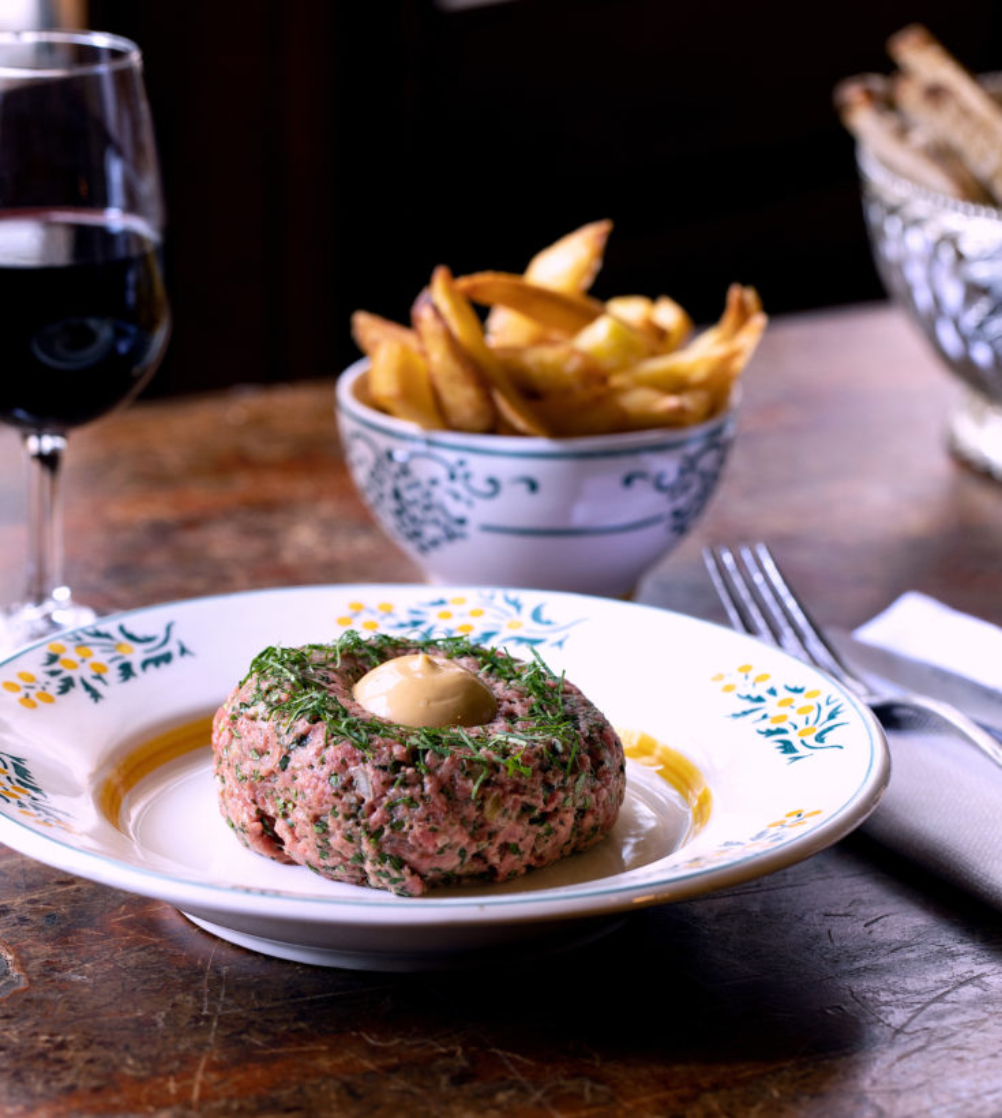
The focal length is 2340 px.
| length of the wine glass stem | 6.0 centimeters |
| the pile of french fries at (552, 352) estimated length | 13.7 centimeters |
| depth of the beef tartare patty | 59.7 centimeters |
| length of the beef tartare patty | 10.6 centimeters |
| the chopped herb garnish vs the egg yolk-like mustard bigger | the chopped herb garnish |
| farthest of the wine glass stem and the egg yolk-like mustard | the wine glass stem |
